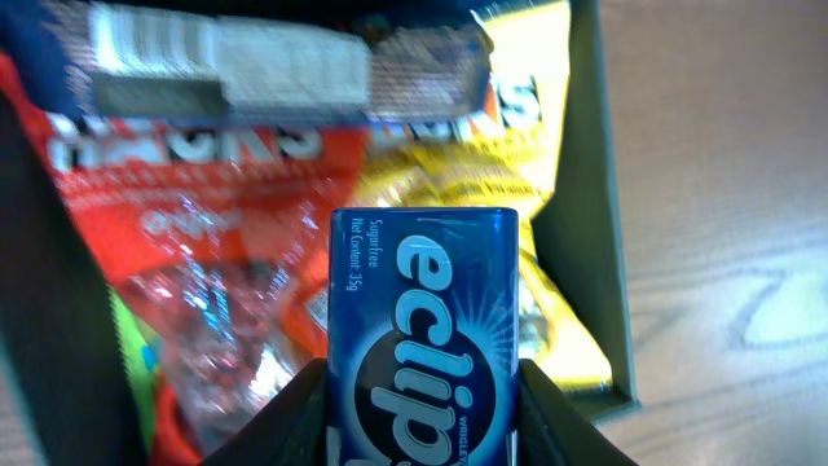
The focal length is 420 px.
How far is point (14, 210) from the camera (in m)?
0.13
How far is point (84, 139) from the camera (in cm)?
13.7
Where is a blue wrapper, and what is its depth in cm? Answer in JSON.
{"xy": [423, 260], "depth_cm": 7.8}
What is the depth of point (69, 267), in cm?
14.4
